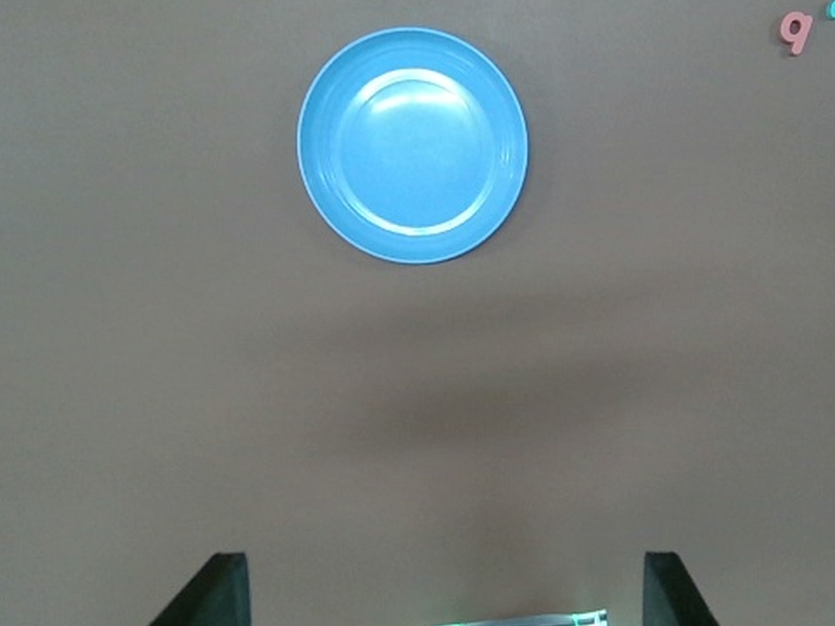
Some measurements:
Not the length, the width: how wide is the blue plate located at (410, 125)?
Approximately 19.7 centimeters
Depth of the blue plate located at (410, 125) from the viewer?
Approximately 58.6 centimeters
